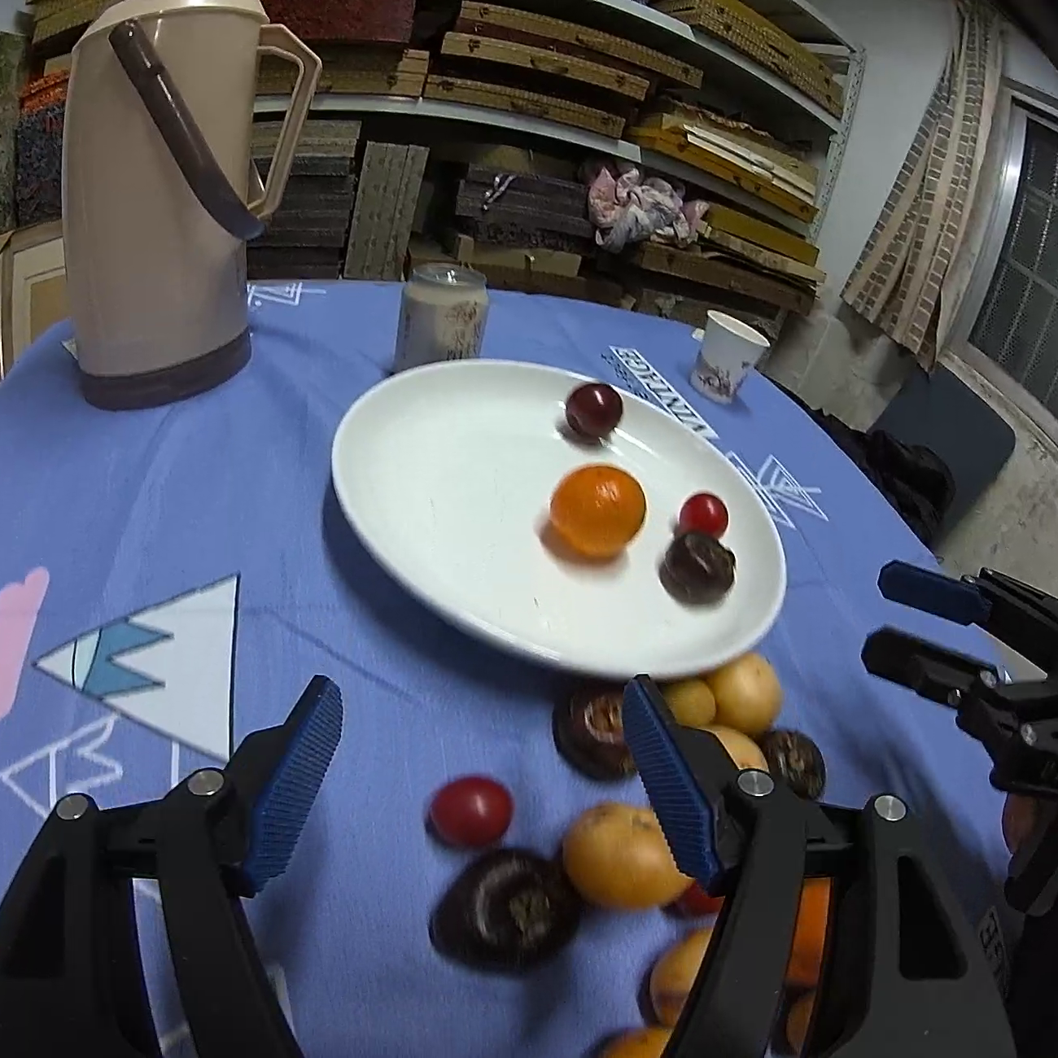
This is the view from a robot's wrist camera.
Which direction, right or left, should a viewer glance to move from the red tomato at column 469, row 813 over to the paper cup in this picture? Right.
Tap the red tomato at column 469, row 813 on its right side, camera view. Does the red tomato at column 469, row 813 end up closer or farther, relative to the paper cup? Farther.
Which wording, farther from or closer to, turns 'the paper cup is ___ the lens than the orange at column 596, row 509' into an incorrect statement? Closer to.
